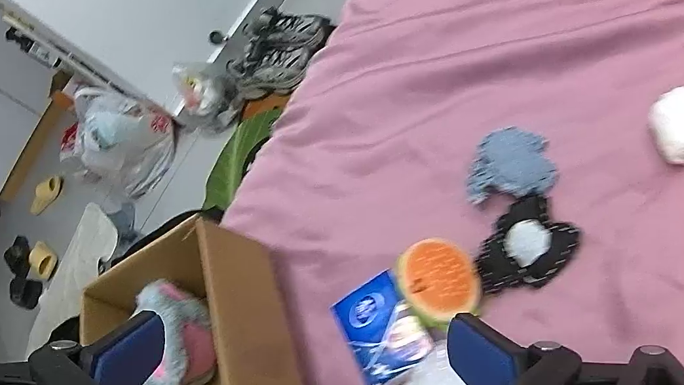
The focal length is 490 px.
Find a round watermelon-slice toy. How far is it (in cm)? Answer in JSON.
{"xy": [439, 274], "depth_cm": 29.2}
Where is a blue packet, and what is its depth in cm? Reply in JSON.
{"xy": [379, 331], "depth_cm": 30.6}
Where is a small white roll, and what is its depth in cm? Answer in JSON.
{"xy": [683, 123], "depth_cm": 22.5}
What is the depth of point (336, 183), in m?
0.40
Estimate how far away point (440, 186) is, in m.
0.34
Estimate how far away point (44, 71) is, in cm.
204.3
